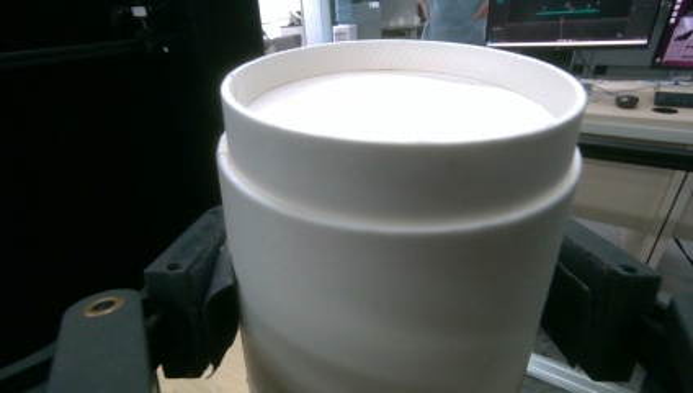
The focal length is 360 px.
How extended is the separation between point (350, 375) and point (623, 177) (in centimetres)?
155.4

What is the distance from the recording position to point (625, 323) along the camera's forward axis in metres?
0.068

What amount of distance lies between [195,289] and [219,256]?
0.012m

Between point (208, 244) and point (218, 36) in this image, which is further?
point (218, 36)

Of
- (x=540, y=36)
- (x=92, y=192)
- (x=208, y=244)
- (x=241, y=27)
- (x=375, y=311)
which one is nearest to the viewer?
(x=375, y=311)

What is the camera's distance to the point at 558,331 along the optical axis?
0.080 metres

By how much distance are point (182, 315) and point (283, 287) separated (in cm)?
2.6

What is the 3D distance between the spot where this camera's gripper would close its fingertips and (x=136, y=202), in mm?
1248

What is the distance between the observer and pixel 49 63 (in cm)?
91.4

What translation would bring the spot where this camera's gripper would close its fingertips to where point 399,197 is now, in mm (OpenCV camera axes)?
(-2, -8, -67)

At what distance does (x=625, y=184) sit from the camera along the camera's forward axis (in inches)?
49.54

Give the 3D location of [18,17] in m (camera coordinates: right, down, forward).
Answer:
(-0.806, -0.446, 0.875)

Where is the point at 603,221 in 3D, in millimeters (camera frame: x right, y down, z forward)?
(993, 92, 1348)

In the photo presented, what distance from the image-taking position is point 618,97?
4.068ft

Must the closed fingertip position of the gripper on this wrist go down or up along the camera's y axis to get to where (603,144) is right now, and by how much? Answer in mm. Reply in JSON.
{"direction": "up", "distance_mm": 131}

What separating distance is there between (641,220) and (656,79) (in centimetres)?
69.3

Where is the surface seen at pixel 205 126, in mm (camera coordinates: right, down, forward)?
(-521, -264, 1320)

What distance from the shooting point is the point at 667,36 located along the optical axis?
4.190ft

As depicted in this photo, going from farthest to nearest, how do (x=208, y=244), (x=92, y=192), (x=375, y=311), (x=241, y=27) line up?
(x=241, y=27)
(x=92, y=192)
(x=208, y=244)
(x=375, y=311)

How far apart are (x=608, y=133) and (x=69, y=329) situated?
1.417 metres

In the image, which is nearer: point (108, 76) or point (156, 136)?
point (108, 76)

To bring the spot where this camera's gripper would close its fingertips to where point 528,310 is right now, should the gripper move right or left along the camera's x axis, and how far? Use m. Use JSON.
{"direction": "right", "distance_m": 0.023}

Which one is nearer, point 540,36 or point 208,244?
point 208,244

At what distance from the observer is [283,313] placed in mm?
59

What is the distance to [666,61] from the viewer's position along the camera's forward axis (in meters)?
1.306

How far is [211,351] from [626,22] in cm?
178.8

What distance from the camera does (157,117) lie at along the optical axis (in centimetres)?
119.7
